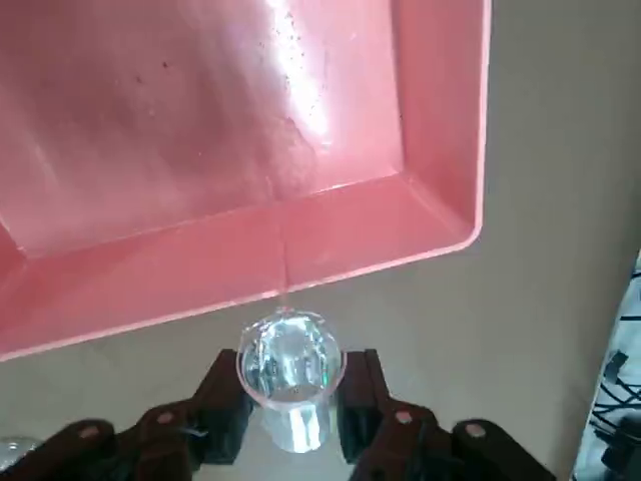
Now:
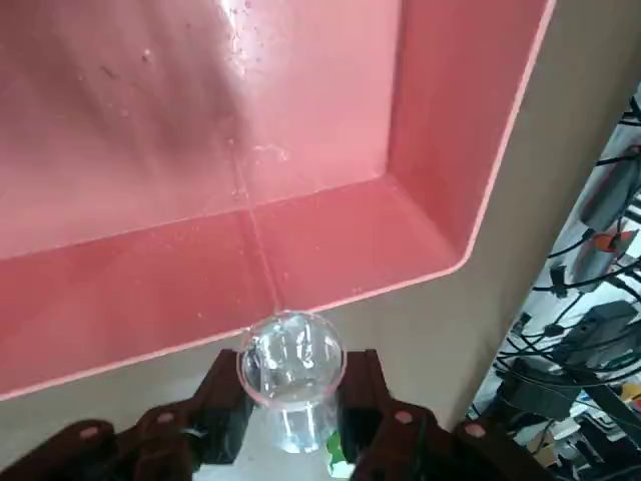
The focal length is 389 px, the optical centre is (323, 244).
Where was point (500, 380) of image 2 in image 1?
[604, 445]
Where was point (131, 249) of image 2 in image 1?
[160, 241]
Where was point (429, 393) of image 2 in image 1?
hidden
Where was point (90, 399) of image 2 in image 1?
[136, 408]
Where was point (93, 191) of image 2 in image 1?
[130, 188]
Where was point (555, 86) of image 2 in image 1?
[585, 66]
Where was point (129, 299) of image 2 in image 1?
[148, 277]
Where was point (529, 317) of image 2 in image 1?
[624, 356]
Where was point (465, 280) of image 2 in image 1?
[524, 299]
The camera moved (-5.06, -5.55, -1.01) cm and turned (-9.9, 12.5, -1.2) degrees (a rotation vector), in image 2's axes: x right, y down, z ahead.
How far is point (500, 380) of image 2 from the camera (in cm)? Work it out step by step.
In image 1: (604, 445)
Lens distortion: small
Corrected for the turn = (604, 445) rotated by (9.9, -12.5, 1.2) degrees = (475, 353)
Shift in y = 353 - 380 = -27 px
Pixels from centre = 353 - 244 = 109 px
Depth = (focal length * move down - pixels from centre * move ahead) / shift = (389 * (-5.55) - 109 * (-1.01)) / (-27) = (-2158.95 - (-110.09)) / (-27) = -2048.86 / (-27) = 75.9 cm
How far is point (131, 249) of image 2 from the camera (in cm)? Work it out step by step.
In image 1: (160, 241)
Lens distortion: small
Corrected for the turn = (160, 241) rotated by (9.9, -12.5, 1.2) degrees = (45, 163)
Shift in x = 45 - 131 = -86 px
Pixels from centre = 45 - 323 = -278 px
Depth = (focal length * move right - pixels from centre * move ahead) / shift = (389 * (-5.06) - (-278) * (-1.01)) / (-86) = (-1968.34 - 280.78) / (-86) = -2249.12 / (-86) = 26.2 cm
